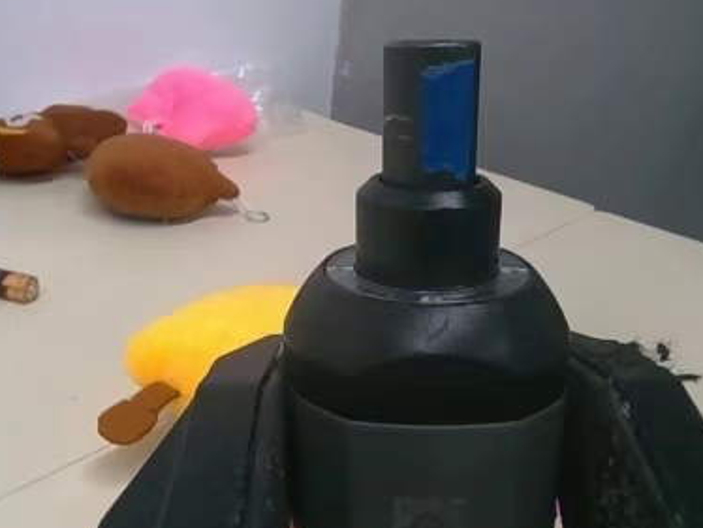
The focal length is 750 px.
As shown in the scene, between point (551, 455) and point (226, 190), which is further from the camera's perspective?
point (226, 190)

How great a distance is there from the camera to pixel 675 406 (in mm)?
73

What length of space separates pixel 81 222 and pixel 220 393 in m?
0.432

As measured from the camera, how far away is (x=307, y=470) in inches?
3.34

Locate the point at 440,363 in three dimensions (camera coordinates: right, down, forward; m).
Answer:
(0.009, 0.010, 0.076)

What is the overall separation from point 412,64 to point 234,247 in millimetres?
400

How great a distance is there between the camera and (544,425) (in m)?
0.081

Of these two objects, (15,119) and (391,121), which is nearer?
(391,121)

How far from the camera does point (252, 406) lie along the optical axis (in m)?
0.076

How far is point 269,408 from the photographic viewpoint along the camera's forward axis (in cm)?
8.1

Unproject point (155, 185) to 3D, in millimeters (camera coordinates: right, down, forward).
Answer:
(-126, -50, 476)

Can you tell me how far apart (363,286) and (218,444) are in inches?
0.95

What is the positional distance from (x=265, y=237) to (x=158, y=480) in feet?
1.395

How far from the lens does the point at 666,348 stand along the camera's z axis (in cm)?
40.6

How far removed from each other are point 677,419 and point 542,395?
14 millimetres

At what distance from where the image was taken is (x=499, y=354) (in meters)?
0.077

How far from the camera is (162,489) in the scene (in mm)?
67

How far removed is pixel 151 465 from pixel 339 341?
23 mm

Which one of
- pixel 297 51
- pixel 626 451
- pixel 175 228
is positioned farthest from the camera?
pixel 297 51

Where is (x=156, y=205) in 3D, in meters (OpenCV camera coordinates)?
(-0.125, -0.037, 0.478)

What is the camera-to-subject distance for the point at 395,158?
8.3cm

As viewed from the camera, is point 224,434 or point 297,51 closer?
point 224,434

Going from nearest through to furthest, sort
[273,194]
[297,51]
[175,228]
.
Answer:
1. [175,228]
2. [273,194]
3. [297,51]
